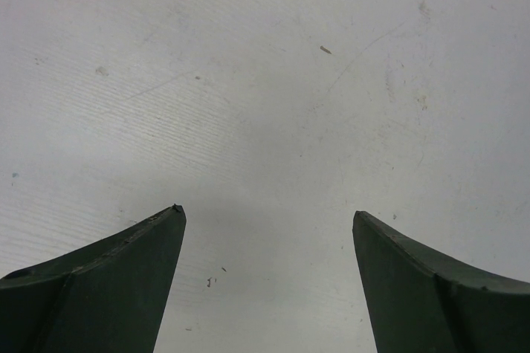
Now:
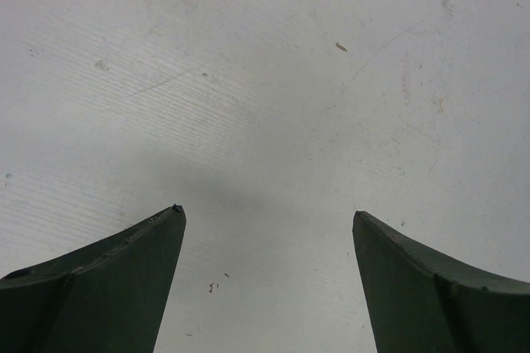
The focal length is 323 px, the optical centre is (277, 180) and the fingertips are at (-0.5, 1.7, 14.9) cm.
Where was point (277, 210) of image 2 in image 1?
[271, 205]
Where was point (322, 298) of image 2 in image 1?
[319, 292]
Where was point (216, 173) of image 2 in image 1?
[211, 170]
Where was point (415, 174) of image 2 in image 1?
[403, 168]
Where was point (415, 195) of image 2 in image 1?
[405, 189]
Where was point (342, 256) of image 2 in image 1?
[336, 250]
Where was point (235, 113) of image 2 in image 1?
[227, 113]
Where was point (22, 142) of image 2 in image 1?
[28, 143]
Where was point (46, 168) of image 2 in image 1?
[50, 167]
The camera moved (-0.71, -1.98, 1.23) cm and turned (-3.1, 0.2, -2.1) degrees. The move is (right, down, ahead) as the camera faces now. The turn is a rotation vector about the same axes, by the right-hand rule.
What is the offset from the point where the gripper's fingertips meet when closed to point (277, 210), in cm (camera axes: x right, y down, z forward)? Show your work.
Match in image 1: (271, 205)
Lens distortion: small
Corrected for the turn = (271, 205) rotated by (3.1, -0.2, 2.1) degrees = (269, 187)
Shift in y = 187 - 210 = -23 px
Pixels from centre = 187 - 180 = 7 px
Depth = (focal length * move down - pixels from centre * move ahead) / shift = (323 * (-1.98) - 7 * 1.23) / (-23) = (-639.54 - 8.61) / (-23) = -648.15 / (-23) = 28.2 cm
Right of the camera = (x - centre x) * depth / focal length = (277 - 277) * 28.2 / 323 = 0.0 cm
Down from the camera = (y - centre y) * depth / focal length = (210 - 180) * 28.2 / 323 = 2.6 cm
From the fingertips = (right, down, depth) - fingertips = (0.0, 2.6, 28.2) - (-0.5, 1.7, 14.9) = (0.5, 0.9, 13.3) cm
Is that point where the fingertips would close? no
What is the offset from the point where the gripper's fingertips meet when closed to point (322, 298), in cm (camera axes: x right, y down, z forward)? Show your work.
Match in image 1: (319, 292)
Lens distortion: small
Corrected for the turn = (319, 292) rotated by (3.1, -0.2, 2.1) degrees = (313, 274)
Shift in y = 274 - 298 = -24 px
Pixels from centre = 274 - 180 = 94 px
Depth = (focal length * move down - pixels from centre * move ahead) / shift = (323 * (-1.98) - 94 * 1.23) / (-24) = (-639.54 - 115.62) / (-24) = -755.16 / (-24) = 31.5 cm
Right of the camera = (x - centre x) * depth / focal length = (322 - 277) * 31.5 / 323 = 4.4 cm
Down from the camera = (y - centre y) * depth / focal length = (298 - 180) * 31.5 / 323 = 11.5 cm
From the fingertips = (right, down, depth) - fingertips = (4.4, 11.5, 31.5) - (-0.5, 1.7, 14.9) = (4.9, 9.8, 16.6) cm
Is that point where the fingertips would close? no
